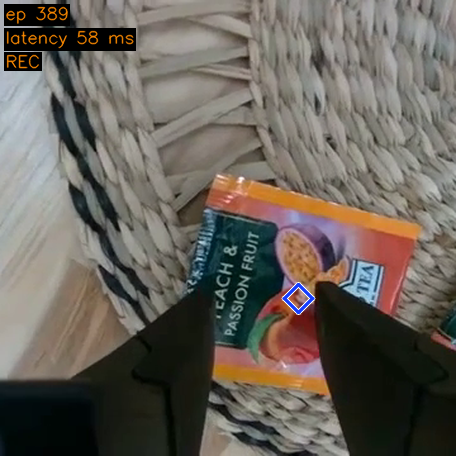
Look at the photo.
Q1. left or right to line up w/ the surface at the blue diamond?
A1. Right.

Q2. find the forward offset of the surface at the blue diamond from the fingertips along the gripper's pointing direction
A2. Approximately 2.2 centimetres.

